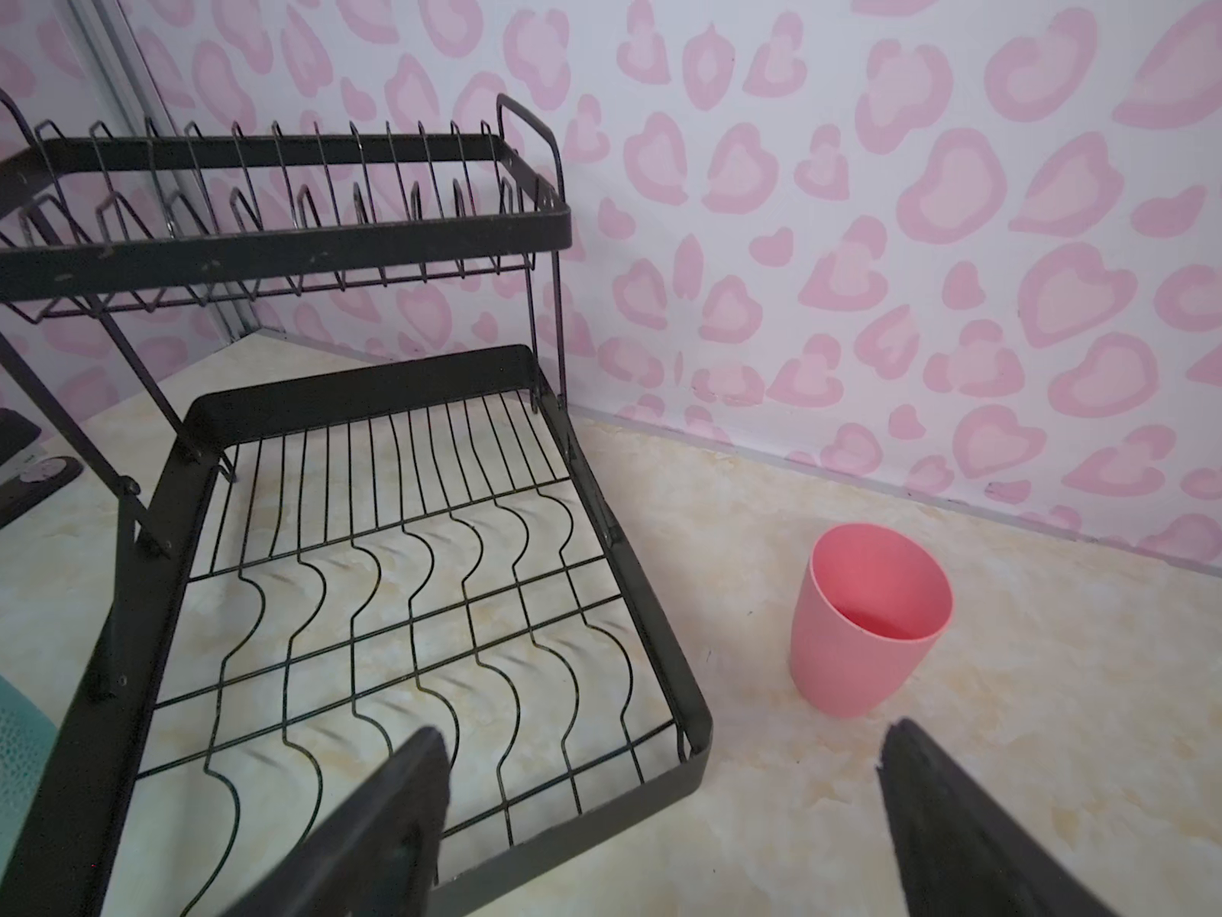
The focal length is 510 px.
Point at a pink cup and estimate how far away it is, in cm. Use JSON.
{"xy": [876, 647], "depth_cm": 26.7}
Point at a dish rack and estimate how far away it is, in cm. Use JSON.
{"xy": [377, 565], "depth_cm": 37.4}
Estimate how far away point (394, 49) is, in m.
0.446
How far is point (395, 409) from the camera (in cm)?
50.8
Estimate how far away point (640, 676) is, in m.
0.325
